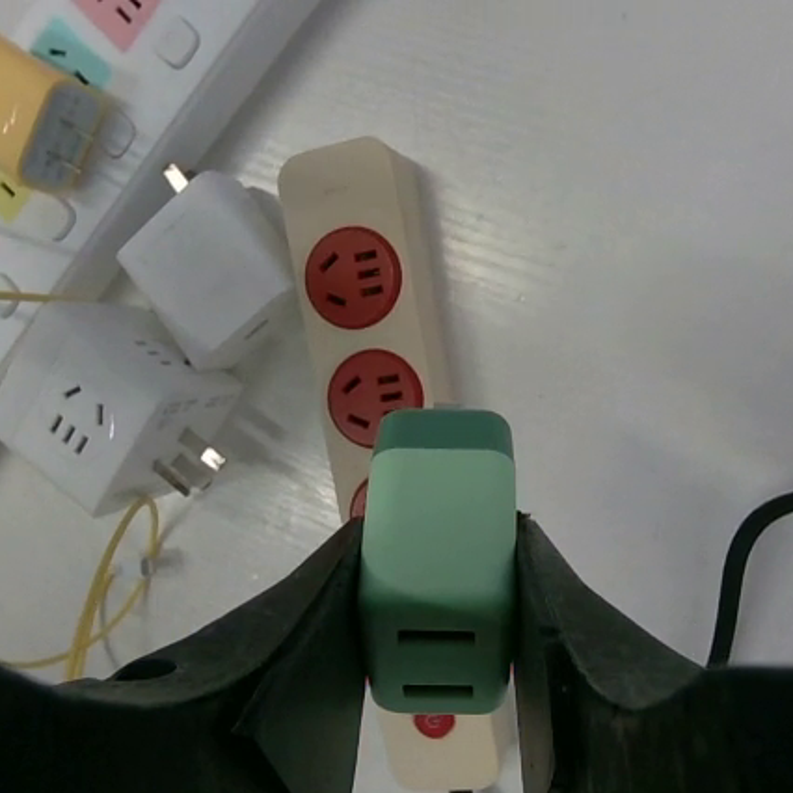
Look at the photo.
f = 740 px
1. In image coordinates, is the yellow cube charger located right or left of the green plug block seen at (440,522)?
Left
2. Can you tell me if the power strip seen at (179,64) is right or left of the green plug block seen at (440,522) in this shot?
Left
3. From where the camera sits, is the yellow cube charger farther or closer than the green plug block seen at (440,522)?
Farther
4. The power strip is where the green plug block seen at (440,522) needs to go. Does it have to move closer to the camera or farther from the camera?
Farther
